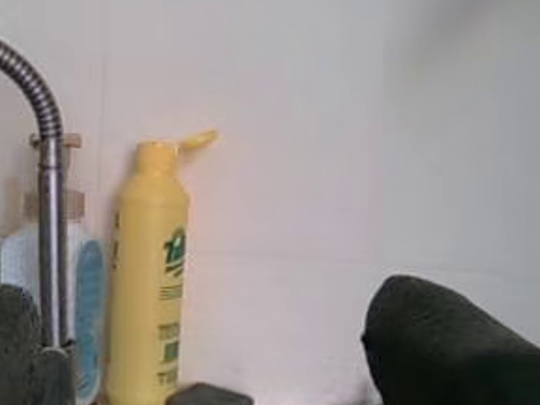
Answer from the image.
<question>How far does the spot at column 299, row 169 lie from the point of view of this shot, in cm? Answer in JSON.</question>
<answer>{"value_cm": 52.7}</answer>
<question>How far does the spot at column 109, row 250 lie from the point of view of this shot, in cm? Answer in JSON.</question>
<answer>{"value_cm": 52.2}</answer>
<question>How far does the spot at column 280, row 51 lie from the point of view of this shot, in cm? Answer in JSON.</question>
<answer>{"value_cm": 52.6}</answer>
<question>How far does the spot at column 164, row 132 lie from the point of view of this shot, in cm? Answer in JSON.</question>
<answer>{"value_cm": 52.9}</answer>
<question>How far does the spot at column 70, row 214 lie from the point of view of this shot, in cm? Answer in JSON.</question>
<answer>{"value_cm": 49.9}</answer>
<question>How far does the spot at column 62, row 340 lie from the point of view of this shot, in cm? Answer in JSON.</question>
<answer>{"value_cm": 43.2}</answer>
